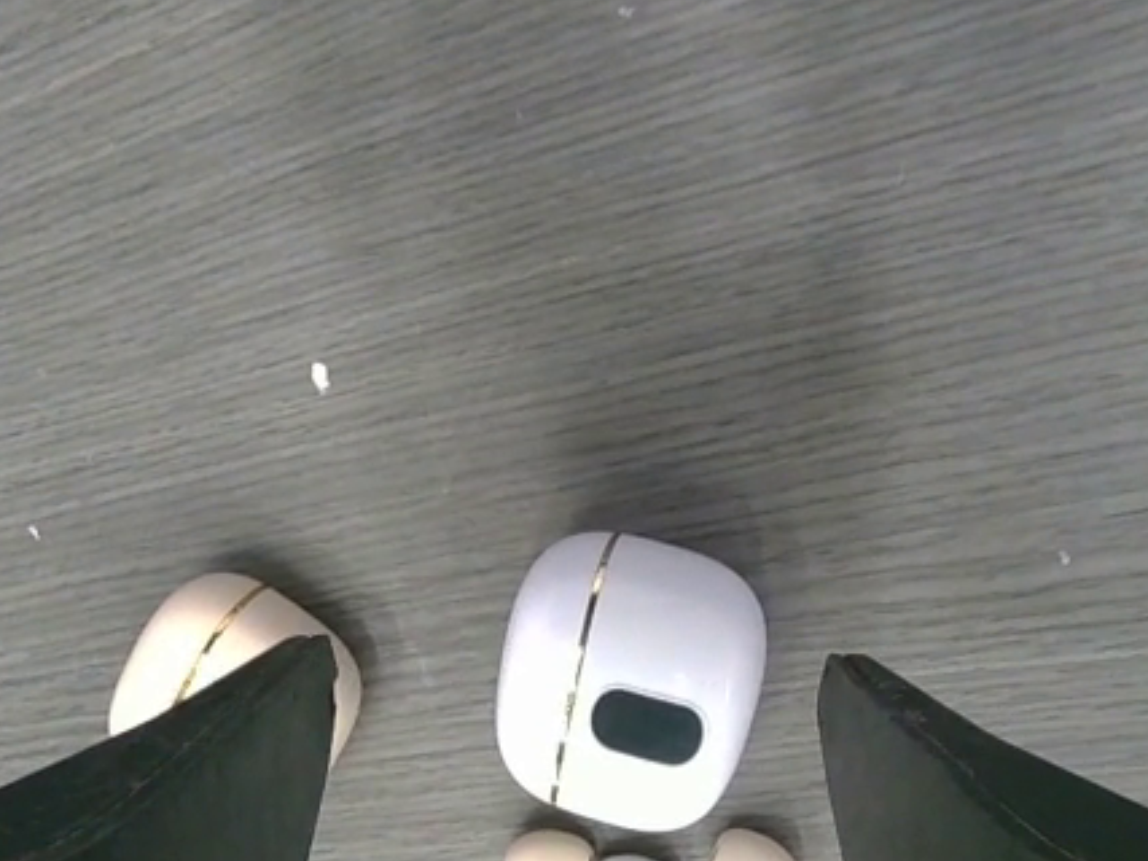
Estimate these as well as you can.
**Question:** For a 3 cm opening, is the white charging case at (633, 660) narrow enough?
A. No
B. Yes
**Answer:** A. No

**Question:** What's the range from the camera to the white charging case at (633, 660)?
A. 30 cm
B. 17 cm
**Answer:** B. 17 cm

